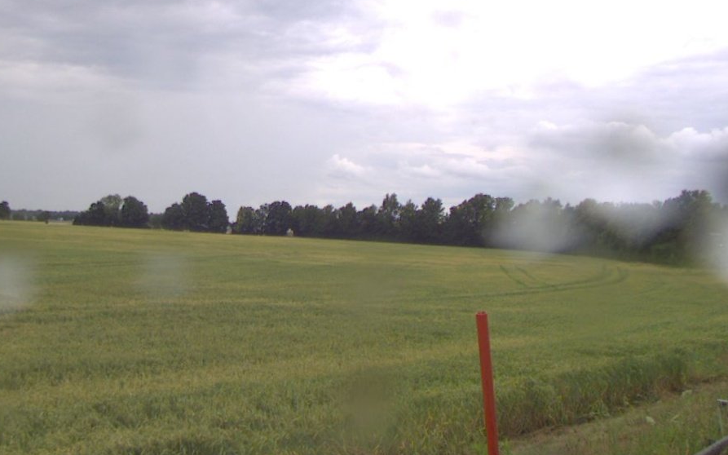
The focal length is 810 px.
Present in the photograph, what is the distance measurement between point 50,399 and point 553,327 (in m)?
18.1

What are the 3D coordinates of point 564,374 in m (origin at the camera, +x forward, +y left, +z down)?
(13.80, -3.13, 2.28)

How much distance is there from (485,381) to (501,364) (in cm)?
180

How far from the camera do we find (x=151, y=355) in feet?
46.0

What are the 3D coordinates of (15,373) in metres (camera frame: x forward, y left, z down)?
(11.30, 5.17, 2.10)

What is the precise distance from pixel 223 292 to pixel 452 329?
40.6 ft

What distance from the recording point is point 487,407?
11038 mm

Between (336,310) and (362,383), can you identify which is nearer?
(362,383)

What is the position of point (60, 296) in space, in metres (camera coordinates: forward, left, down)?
(24.31, 9.54, 2.09)

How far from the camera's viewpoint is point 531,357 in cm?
1618

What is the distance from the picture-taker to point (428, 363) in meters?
14.9

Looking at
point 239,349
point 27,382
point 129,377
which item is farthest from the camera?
point 239,349

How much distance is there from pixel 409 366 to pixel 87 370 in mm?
5465

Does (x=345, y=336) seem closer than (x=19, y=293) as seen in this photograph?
Yes

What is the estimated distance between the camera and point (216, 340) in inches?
659

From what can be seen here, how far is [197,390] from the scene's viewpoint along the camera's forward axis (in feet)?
35.6

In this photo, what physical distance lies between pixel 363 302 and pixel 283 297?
2985 mm

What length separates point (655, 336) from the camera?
862 inches

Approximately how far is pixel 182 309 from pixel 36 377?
11883 mm

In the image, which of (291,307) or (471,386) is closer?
(471,386)

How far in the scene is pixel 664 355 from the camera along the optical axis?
1698cm

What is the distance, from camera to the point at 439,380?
12.8 m

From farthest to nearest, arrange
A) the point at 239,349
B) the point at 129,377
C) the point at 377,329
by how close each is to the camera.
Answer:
the point at 377,329, the point at 239,349, the point at 129,377
